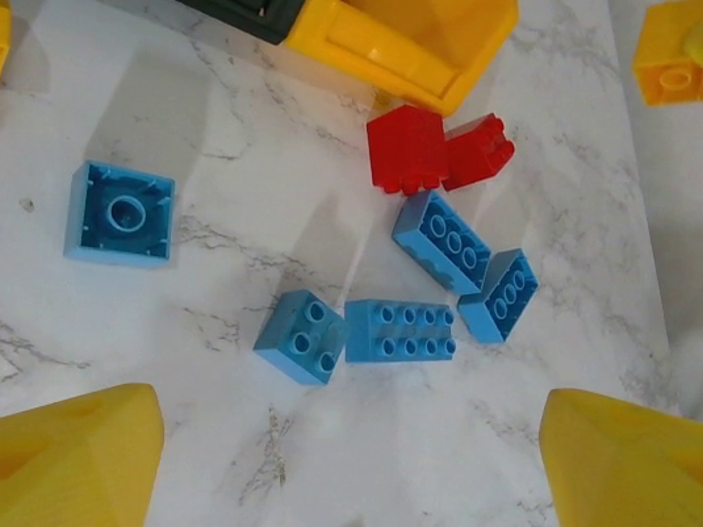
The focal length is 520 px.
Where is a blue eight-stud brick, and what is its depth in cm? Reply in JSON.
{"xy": [402, 330], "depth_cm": 26.7}
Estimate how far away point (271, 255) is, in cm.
24.4
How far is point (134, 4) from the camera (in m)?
0.219
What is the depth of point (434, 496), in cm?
28.8
